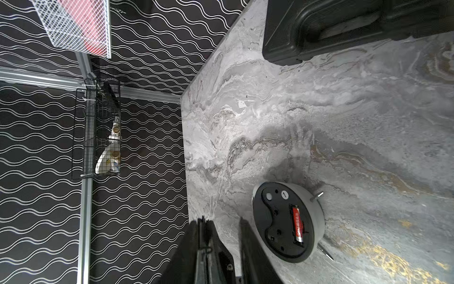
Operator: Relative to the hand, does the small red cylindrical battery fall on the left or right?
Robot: right
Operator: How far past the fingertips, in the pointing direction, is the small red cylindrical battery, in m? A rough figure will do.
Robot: 0.11
